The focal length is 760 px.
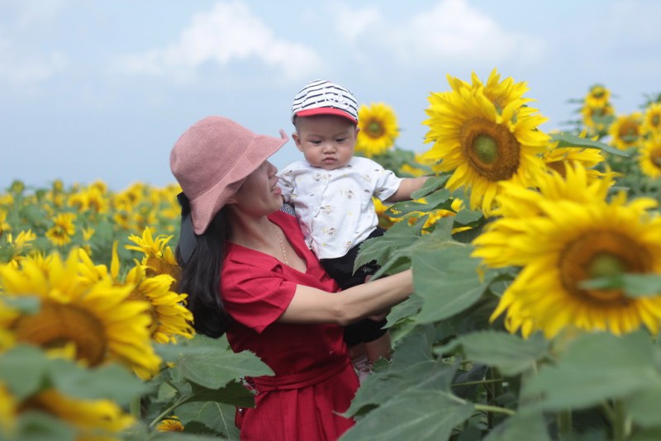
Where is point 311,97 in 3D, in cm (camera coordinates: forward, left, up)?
(276, 7, 45)

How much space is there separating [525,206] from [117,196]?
8799 mm

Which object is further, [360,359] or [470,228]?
[360,359]

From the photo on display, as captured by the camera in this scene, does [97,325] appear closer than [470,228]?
Yes

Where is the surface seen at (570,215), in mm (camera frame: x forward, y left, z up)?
(1068, -339, 6)

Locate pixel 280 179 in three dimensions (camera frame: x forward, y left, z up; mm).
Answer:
(2928, 194, 158)

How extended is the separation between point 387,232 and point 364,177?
0.89 metres

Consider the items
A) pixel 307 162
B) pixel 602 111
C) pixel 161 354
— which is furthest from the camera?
pixel 602 111

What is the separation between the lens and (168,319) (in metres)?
1.85

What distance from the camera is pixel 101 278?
64.9 inches

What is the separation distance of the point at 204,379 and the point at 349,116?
1.37 m

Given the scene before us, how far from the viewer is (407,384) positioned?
5.30ft

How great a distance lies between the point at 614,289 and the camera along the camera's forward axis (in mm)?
1079

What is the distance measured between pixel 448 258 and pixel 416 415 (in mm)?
278

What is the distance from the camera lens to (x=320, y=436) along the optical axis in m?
2.40

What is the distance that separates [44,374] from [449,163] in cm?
107

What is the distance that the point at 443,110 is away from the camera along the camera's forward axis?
1649 millimetres

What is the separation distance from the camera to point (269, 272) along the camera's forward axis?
7.36 ft

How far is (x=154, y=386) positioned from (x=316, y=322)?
20.5 inches

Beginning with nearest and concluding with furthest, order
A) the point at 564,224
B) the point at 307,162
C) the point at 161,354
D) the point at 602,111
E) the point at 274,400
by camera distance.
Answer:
the point at 564,224 → the point at 161,354 → the point at 274,400 → the point at 307,162 → the point at 602,111

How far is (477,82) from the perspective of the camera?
5.53 ft

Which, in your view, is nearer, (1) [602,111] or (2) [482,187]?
(2) [482,187]

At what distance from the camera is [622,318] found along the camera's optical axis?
1104 mm
